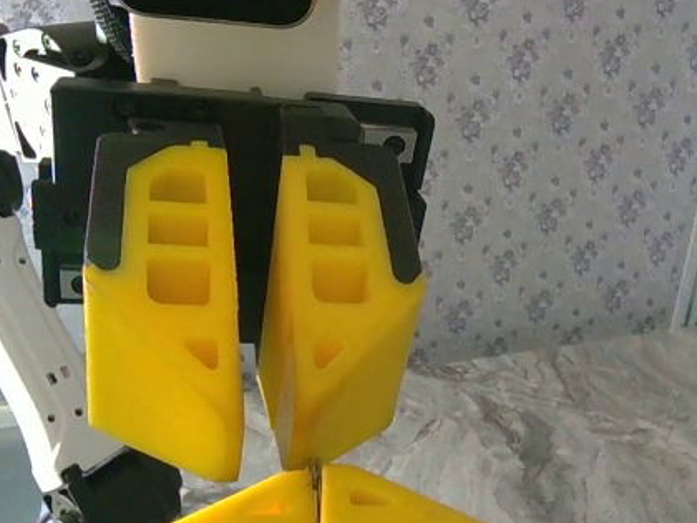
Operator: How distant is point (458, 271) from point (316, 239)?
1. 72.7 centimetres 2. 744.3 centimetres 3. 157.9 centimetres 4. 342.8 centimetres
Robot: 1
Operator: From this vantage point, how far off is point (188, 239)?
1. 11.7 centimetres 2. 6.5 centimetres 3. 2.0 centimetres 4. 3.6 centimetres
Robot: 1
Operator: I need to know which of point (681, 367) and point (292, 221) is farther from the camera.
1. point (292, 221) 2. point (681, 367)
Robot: 2
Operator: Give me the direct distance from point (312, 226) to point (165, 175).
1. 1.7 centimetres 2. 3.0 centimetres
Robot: 2
